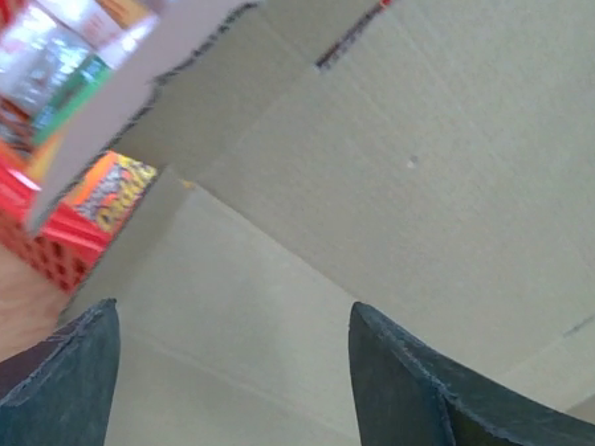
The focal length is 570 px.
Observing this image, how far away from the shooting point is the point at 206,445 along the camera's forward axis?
0.869 ft

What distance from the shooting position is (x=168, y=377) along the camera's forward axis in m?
0.24

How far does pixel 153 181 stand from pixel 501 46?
0.441ft

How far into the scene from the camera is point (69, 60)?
0.41 meters

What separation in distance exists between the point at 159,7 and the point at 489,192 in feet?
1.05

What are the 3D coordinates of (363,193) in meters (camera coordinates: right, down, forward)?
(0.026, -0.012, 0.238)

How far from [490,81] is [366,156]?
53mm

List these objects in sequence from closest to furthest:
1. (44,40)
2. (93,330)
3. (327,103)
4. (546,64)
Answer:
1. (93,330)
2. (327,103)
3. (546,64)
4. (44,40)

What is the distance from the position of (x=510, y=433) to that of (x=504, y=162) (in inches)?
7.73

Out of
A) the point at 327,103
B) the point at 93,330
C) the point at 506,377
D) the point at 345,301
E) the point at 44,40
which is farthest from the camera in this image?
the point at 44,40

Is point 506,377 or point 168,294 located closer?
point 168,294

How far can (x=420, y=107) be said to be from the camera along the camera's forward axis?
8.69 inches

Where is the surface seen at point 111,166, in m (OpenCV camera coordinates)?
(-0.104, -0.032, 0.313)

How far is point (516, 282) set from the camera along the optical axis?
311 mm

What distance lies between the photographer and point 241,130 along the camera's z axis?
0.662 ft

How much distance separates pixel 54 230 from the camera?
244 millimetres

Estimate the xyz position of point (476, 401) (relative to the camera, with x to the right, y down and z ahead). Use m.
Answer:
(0.027, 0.027, 0.088)

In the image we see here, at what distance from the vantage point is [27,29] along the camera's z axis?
39.8cm

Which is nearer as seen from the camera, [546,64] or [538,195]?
[546,64]

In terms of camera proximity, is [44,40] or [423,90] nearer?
[423,90]

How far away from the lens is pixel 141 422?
24.1 cm

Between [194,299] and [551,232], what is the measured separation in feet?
0.59

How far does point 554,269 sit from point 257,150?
0.19m
